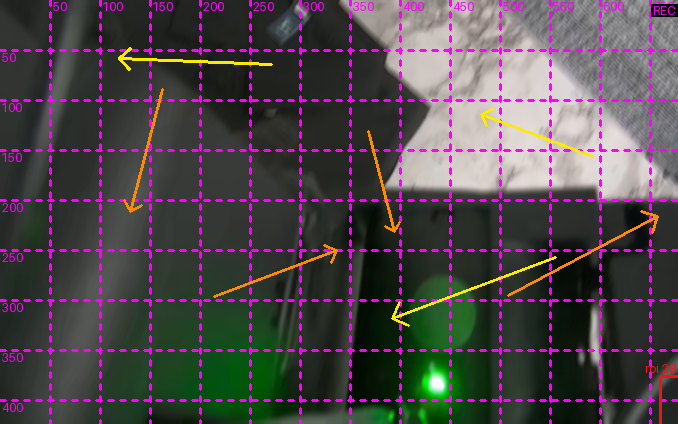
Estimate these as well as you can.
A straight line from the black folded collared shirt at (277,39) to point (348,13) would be 3 in long.
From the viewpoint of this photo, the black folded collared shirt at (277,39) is 15 in away.
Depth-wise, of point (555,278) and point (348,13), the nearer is point (555,278).
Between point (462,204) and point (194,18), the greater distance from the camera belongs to point (194,18).
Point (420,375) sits 4 in from the camera.
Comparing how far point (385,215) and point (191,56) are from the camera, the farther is point (191,56).
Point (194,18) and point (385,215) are 12 in apart.
